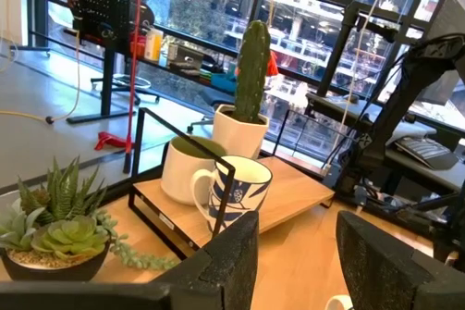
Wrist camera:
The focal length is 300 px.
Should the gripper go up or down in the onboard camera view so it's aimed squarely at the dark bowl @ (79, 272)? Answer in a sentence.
Go down to aim at the dark bowl.
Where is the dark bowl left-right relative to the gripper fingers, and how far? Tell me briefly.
Maybe 8.5 inches left.
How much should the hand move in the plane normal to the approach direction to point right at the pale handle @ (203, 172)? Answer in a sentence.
It's 3.9 inches left and 3.5 inches down in the gripper's frame.
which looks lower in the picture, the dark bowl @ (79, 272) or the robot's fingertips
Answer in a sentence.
The dark bowl @ (79, 272) is lower in the picture.
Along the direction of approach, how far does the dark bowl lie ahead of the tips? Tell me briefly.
6.5 inches.
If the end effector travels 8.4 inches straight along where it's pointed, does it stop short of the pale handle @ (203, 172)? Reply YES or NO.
YES.
